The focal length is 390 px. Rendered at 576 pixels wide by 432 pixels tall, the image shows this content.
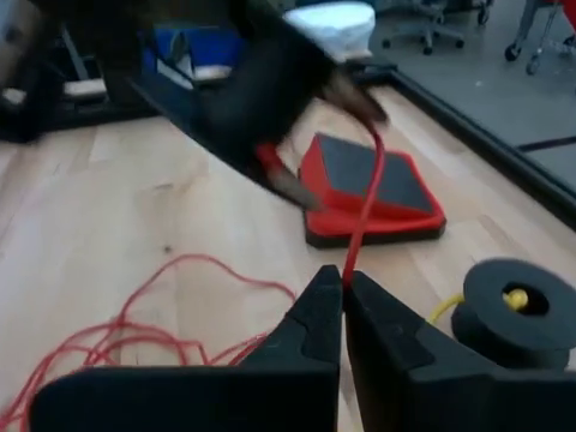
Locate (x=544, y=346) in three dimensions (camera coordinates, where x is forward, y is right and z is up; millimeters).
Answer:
(192, 132, -67)

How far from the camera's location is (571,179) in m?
1.68

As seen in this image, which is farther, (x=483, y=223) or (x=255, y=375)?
(x=483, y=223)

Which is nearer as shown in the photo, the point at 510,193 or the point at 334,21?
the point at 510,193

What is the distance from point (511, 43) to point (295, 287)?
146.57 inches

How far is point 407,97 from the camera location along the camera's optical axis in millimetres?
531

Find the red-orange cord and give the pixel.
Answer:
(364, 207)

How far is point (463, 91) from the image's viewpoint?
249.9cm

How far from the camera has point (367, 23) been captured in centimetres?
155.4

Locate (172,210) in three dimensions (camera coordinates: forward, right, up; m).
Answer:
(0.359, -0.105, 0.005)

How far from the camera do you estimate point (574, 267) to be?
0.906 feet

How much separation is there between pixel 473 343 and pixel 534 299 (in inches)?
1.74

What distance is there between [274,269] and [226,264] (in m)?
0.04

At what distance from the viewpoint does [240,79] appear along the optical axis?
0.12 m

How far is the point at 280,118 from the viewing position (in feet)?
0.39

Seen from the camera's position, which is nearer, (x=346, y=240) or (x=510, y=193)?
(x=346, y=240)

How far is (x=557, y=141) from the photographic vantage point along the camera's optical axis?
1.95 meters

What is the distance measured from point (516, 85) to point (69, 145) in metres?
2.86
